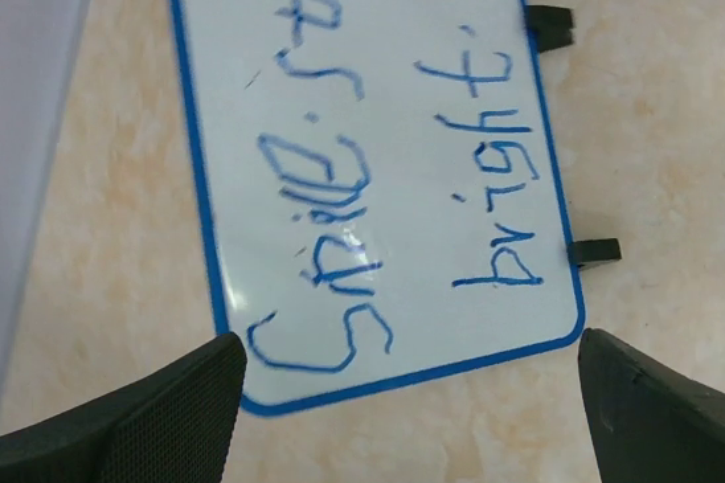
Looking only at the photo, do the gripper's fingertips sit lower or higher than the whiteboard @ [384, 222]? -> lower
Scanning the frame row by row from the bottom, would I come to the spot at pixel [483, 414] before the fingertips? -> yes
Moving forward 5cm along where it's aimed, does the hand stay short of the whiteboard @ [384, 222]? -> yes
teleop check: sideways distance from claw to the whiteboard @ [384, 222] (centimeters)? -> left: 1.4
